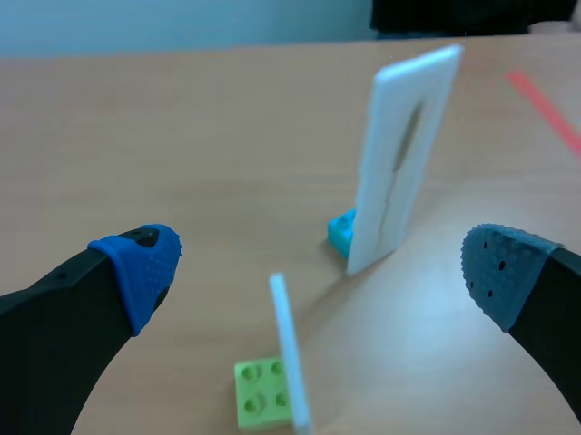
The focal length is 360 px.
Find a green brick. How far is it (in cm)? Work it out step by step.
Pixel: (259, 395)
Edge pixels: (236, 397), (287, 390)
Size in the image = √((287 − 236)² + (397 − 390)²) = 51 px
True size ≈ 2.9 cm
Depth = focal length × true size / size in the image = 360 × 2.9 / 51 = 20.5 cm
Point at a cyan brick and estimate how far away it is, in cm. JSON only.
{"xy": [342, 231], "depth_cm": 25.2}
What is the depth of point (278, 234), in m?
0.279
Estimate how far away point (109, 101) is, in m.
0.398
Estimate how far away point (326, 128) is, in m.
0.362
